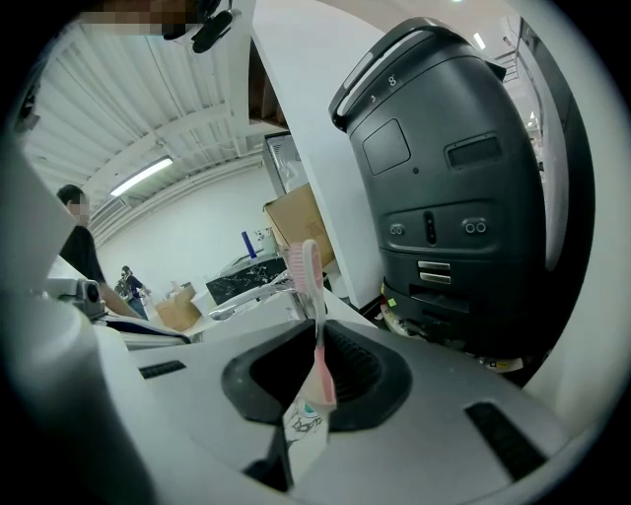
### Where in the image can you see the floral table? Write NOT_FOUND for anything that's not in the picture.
NOT_FOUND

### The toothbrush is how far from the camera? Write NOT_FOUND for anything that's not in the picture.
0.100 m

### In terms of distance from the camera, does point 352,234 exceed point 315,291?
Yes

